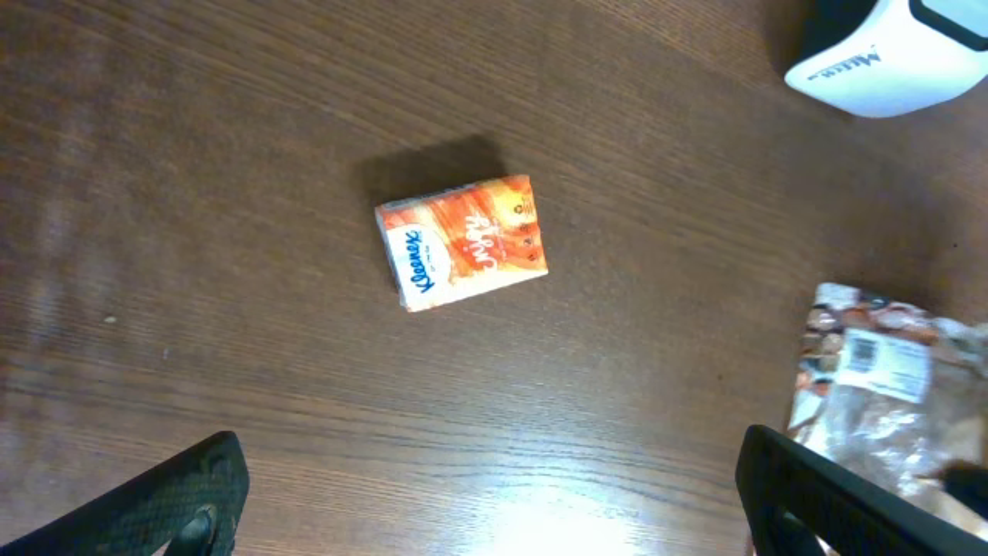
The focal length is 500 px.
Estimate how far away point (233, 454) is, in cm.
9.2
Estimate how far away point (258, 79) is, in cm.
23.3
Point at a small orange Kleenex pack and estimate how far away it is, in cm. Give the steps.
Location: (460, 232)
Endpoints: (391, 259), (538, 226)
Size in pixels = √((538 - 391)² + (259 - 226)²) = 151 px
Real size ≈ 7.4 cm
Distance = focal length · real size / size in pixels = 500 · 7.4 / 151 = 24.5 cm
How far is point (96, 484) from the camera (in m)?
0.242
